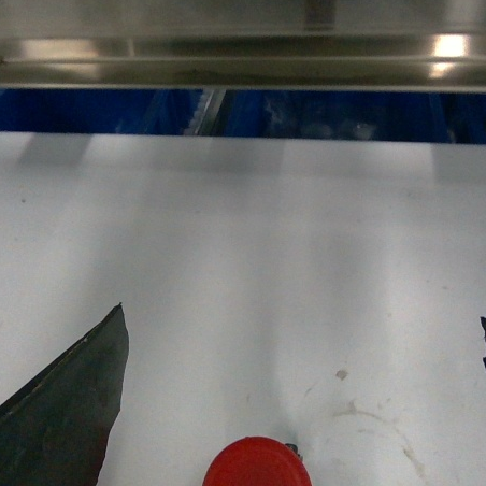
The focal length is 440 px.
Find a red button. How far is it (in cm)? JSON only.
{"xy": [255, 461], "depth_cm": 14.5}
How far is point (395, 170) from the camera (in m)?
0.299
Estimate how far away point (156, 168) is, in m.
0.321
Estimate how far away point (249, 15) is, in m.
0.204
